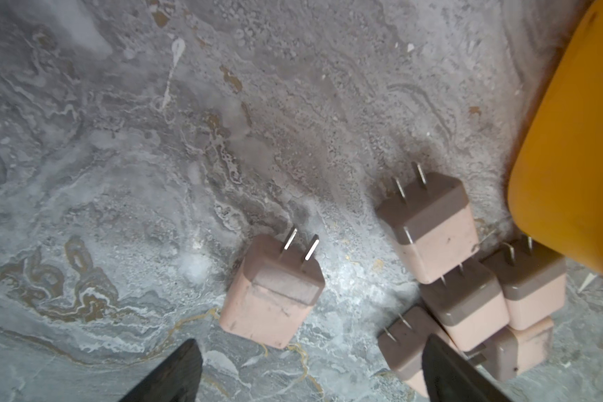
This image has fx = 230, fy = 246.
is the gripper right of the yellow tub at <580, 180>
No.

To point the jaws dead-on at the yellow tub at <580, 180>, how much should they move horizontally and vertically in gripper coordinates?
Right 12.5 cm; up 5.2 cm.

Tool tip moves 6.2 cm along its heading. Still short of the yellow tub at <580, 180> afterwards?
No.

